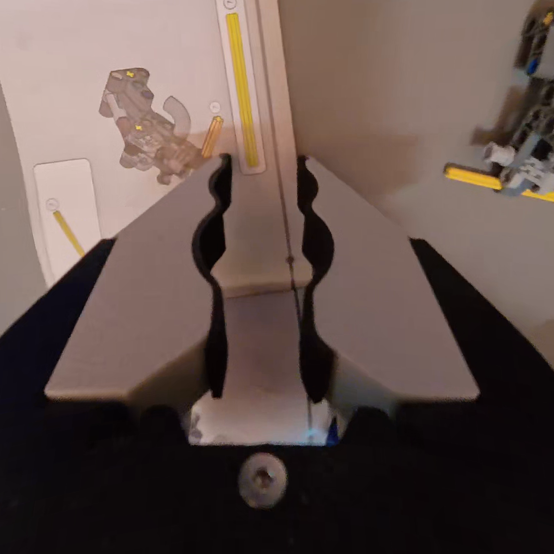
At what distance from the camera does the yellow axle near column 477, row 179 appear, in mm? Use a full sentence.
The camera is separated from the yellow axle near column 477, row 179 by 153 mm.
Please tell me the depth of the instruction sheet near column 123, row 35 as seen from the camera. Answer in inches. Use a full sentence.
The distance from the camera to the instruction sheet near column 123, row 35 is 5 in.
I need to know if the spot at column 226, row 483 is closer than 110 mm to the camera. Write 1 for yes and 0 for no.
1
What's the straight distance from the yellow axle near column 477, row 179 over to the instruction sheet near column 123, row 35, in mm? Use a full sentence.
The Euclidean distance from the yellow axle near column 477, row 179 to the instruction sheet near column 123, row 35 measures 142 mm.
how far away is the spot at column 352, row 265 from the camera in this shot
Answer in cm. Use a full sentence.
Relative to the camera, the spot at column 352, row 265 sits at a depth of 9 cm.
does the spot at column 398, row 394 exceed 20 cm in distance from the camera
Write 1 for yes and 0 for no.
0
